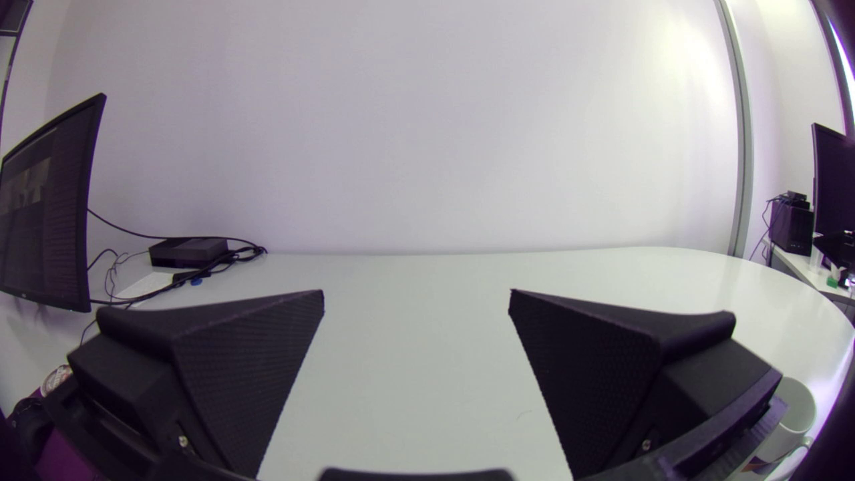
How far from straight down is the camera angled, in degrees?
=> 74
